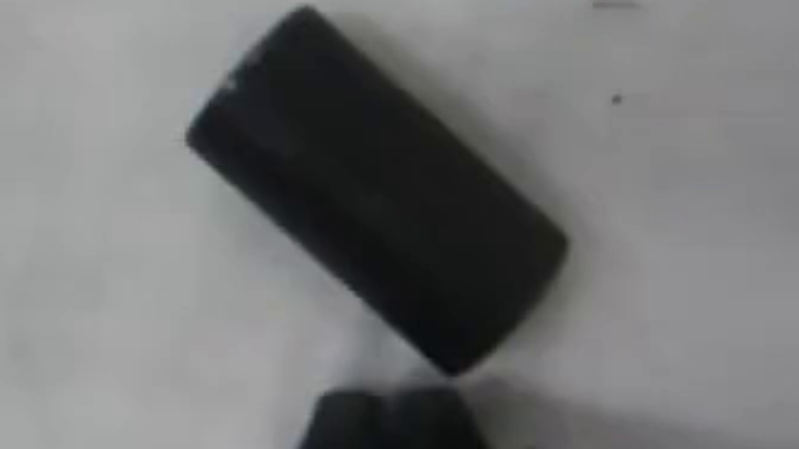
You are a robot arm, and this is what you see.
Question: Tell me how wide the loose black sleeve at [385, 193] is.
Answer: 1.8 cm

Question: How long is it, the loose black sleeve at [385, 193]?
A: 1.3 cm B: 6.1 cm C: 3.6 cm D: 2.2 cm
Answer: C

